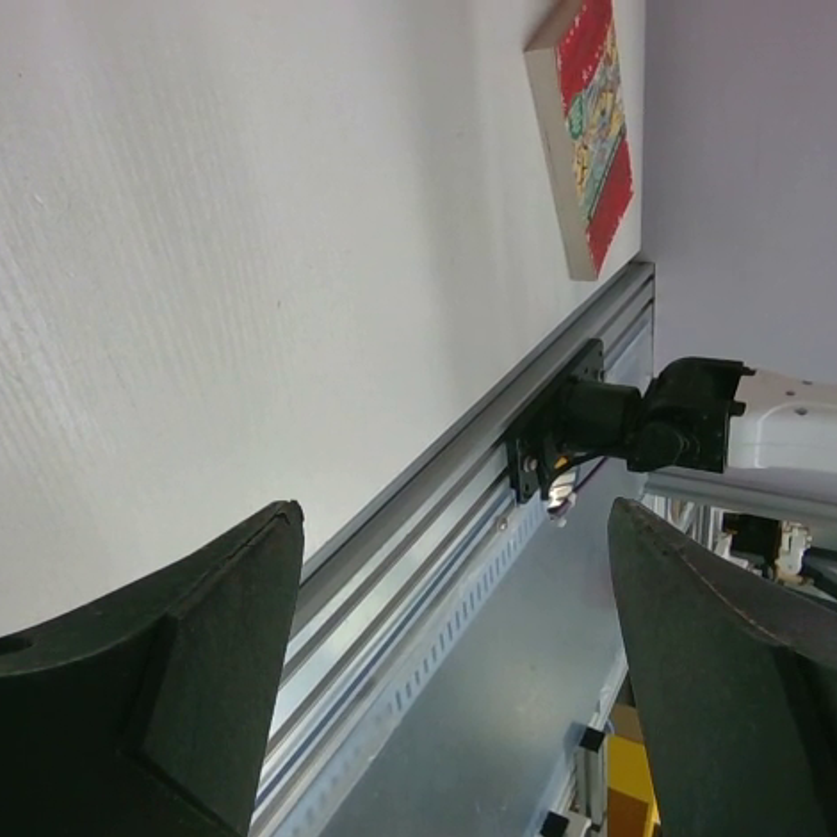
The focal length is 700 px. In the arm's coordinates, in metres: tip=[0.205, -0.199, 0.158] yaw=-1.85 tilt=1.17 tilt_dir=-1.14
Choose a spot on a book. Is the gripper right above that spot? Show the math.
Book: pixel (572, 52)
Spot straight below the gripper: (57, 439)
Offset right in the picture: about 0.376 m
Offset up in the picture: about 0.199 m
Picture right, in the arm's axes = (cos(yaw), sin(yaw)) = (cos(-1.85), sin(-1.85)) = (-0.276, -0.961)
Picture up, in the arm's axes = (-sin(yaw), cos(yaw)) = (0.961, -0.276)
Move = offset right * picture right + offset up * picture up = 0.376 * (-0.276, -0.961) + 0.199 * (0.961, -0.276) = (0.087, -0.416) m
New position = tip + move = (0.205, -0.199) + (0.087, -0.416) = (0.292, -0.615) m
Length of the move = sqrt(0.087^2 + (-0.416)^2) = 0.425 m
Lined up (within 0.02 m)? 0.425 >= 0.02, so no
